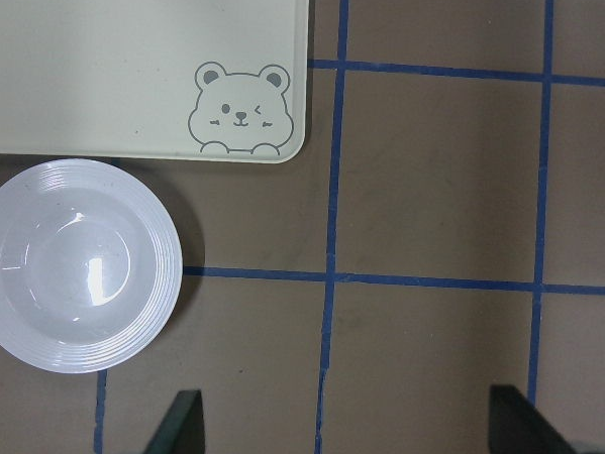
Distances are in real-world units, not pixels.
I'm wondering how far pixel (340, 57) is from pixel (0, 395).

0.536 m

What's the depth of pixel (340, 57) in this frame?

0.525 m

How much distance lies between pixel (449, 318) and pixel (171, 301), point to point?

0.308 m

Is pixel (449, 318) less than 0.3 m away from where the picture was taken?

No

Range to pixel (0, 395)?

0.523 m

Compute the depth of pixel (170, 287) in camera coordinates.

0.497 m

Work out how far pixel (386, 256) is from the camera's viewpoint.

0.528 m

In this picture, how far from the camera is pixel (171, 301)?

0.498 m

